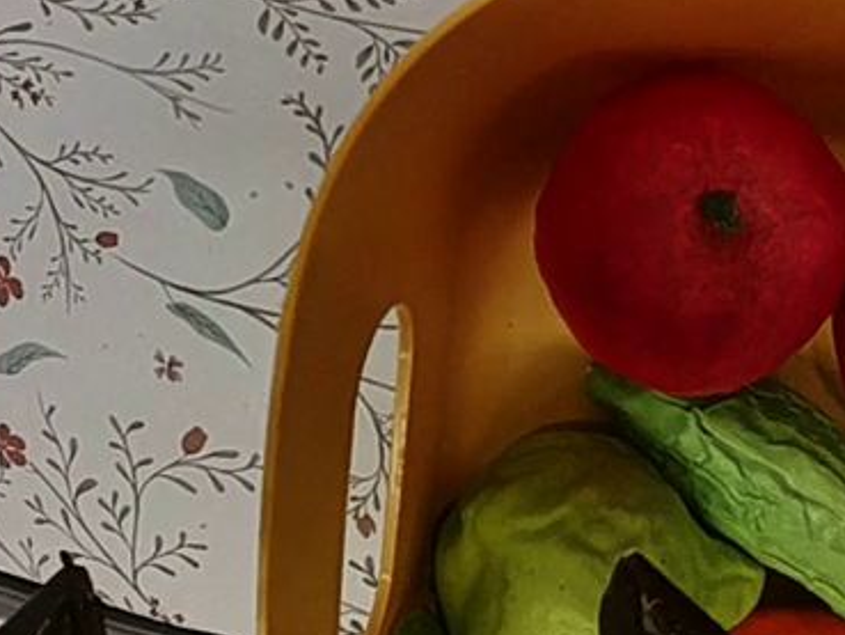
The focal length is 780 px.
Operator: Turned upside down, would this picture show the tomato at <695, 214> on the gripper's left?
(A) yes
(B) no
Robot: A
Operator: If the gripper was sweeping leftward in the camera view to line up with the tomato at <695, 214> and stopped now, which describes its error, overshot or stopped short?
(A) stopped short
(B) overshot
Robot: B
